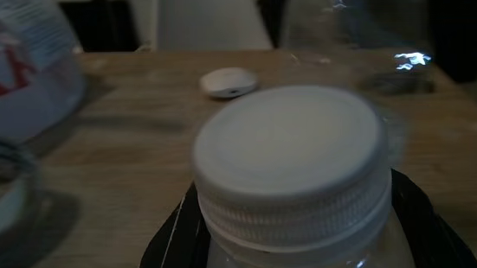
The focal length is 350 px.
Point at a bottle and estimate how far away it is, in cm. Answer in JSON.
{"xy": [310, 254], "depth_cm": 6.0}
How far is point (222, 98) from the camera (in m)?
0.398
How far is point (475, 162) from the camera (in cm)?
30.2
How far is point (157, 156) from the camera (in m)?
0.312
